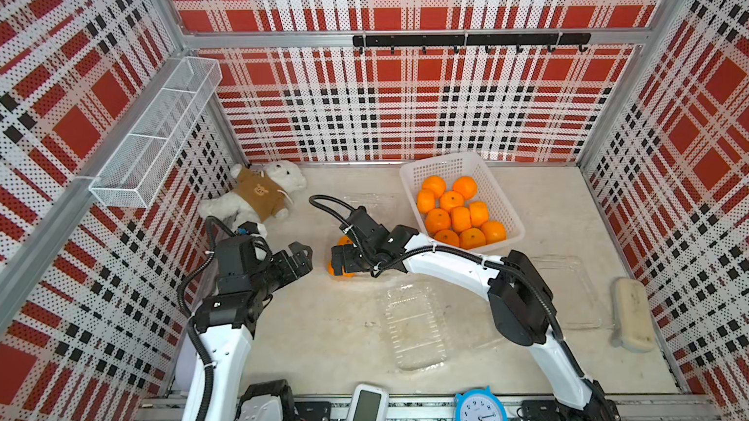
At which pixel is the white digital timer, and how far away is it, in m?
(367, 410), 0.723 m
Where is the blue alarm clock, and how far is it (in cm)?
(481, 417), 72.6 cm
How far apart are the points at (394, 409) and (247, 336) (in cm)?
42.2
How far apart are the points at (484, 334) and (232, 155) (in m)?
0.953
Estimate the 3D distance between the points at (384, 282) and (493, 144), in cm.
62.7
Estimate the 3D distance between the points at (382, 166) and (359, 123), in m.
0.201
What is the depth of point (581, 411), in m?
0.629
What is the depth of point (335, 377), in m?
0.812
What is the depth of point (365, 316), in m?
0.902
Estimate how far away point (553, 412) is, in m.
0.753
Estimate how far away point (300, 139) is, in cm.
120.8
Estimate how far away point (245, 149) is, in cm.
122.6
